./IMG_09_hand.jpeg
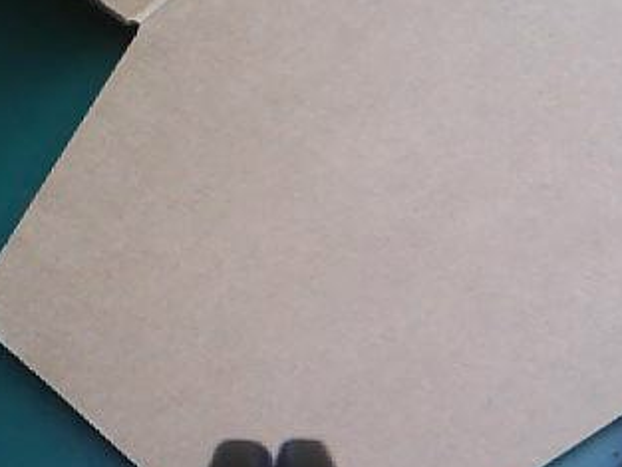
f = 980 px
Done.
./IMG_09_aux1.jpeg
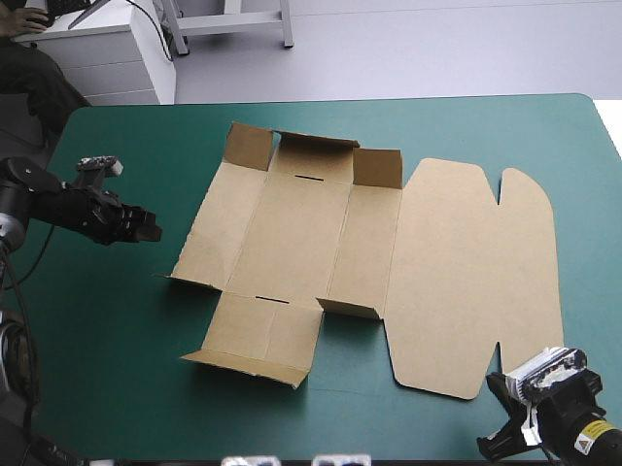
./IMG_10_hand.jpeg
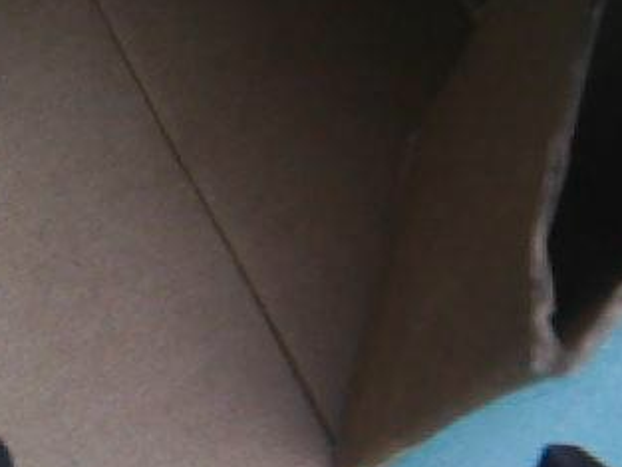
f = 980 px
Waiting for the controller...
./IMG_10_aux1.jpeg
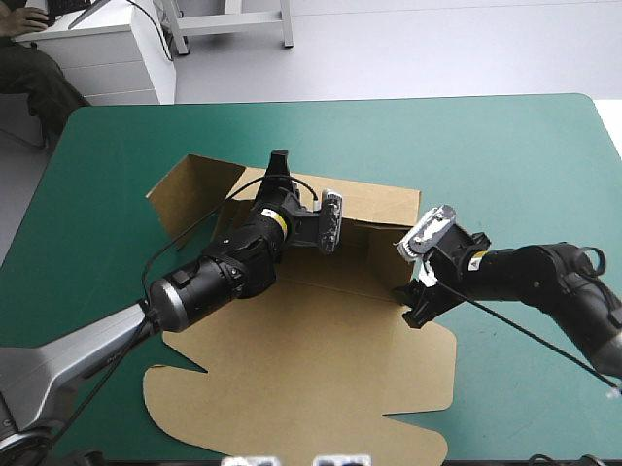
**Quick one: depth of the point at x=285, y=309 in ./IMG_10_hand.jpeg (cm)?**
Maybe 26.5 centimeters.

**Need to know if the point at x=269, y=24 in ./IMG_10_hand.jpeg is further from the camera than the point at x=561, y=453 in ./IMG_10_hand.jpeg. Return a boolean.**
True

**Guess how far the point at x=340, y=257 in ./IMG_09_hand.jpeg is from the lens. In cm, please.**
It's roughly 26.6 centimeters from the lens.

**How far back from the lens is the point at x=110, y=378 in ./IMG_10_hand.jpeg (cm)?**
That's 25.7 centimeters.

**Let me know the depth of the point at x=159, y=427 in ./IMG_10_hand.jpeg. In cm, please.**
25.4 centimeters, roughly.

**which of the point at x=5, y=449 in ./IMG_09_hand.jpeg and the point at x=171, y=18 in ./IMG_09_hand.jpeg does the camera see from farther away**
The point at x=171, y=18 in ./IMG_09_hand.jpeg is further away.

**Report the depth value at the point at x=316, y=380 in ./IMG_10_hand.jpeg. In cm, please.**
That's 26.0 centimeters.

